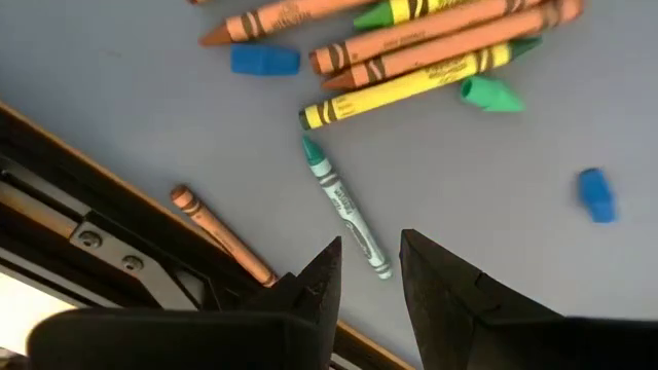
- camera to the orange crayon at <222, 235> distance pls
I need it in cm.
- 17.7 cm
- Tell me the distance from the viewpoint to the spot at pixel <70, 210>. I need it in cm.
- 15.1 cm
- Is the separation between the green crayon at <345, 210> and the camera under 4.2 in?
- no
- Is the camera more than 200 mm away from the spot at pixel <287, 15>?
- no
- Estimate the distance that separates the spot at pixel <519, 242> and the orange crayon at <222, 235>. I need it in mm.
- 165 mm
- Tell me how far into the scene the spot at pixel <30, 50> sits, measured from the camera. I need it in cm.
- 13.3 cm
